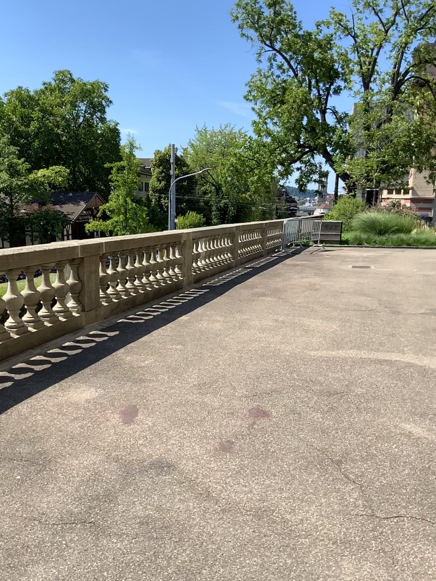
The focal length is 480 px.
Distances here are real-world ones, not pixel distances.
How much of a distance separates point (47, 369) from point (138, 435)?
1743mm

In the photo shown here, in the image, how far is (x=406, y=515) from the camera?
7.77 feet

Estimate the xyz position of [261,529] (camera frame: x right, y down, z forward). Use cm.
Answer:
(21, 115, 227)

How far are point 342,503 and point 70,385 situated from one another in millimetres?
2587

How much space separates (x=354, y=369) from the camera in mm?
4430

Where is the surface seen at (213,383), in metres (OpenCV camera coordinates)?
(-0.03, 0.87, 4.21)

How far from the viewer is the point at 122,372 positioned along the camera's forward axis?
453cm

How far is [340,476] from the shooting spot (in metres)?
2.71

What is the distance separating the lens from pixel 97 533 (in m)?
2.27

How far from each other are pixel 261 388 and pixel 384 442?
1212mm

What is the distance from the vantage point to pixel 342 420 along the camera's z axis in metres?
3.44

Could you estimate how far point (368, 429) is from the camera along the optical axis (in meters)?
3.29

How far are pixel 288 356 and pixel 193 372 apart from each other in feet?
3.37

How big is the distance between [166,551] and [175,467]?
70 cm

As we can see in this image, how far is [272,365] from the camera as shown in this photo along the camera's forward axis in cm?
467

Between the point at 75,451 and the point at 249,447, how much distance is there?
3.60 ft

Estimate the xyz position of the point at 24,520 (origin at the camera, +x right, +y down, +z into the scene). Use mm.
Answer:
(-941, 1154, 2367)

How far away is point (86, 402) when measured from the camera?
381 centimetres
